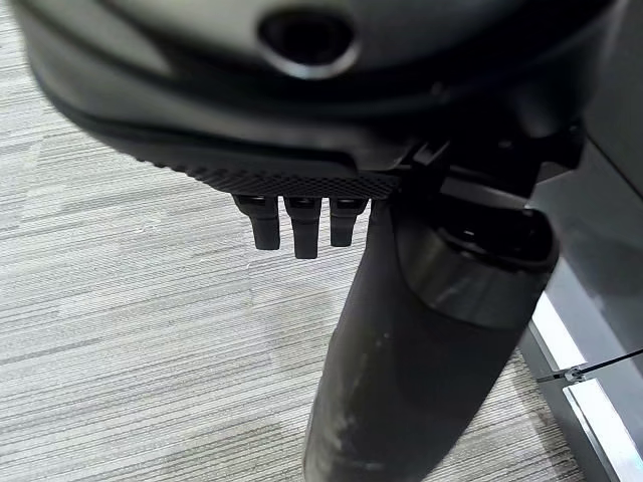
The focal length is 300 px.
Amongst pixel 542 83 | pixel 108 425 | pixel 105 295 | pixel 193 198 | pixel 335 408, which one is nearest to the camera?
pixel 542 83

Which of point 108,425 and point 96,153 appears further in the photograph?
point 96,153

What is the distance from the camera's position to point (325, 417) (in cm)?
7.5

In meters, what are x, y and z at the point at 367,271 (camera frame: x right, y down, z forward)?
(0.007, 0.004, 0.064)

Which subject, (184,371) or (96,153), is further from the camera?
(96,153)

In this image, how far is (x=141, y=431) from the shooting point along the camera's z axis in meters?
0.49

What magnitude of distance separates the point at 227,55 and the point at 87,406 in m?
0.66

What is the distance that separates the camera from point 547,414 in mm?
539

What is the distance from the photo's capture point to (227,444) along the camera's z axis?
19.42 inches

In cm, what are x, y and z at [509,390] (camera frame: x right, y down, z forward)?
(31.2, 24.4, 55.3)

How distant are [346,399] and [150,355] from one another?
1.948 feet

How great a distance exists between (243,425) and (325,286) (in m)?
0.27

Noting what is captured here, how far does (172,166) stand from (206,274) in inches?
23.20

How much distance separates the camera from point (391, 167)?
62 mm

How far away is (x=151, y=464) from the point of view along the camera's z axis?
477mm

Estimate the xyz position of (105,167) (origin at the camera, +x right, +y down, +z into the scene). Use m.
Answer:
(-0.534, -0.203, 0.718)

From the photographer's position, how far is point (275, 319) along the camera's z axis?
0.57 m

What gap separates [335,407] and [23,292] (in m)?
0.78

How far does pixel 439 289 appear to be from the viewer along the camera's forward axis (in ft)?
0.17

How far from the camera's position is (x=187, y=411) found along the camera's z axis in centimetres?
50.9

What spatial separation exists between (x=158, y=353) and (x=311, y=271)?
308 millimetres

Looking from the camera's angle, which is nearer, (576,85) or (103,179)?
(576,85)

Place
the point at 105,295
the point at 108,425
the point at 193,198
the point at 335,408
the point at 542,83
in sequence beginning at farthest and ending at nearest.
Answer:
the point at 193,198 → the point at 105,295 → the point at 108,425 → the point at 335,408 → the point at 542,83
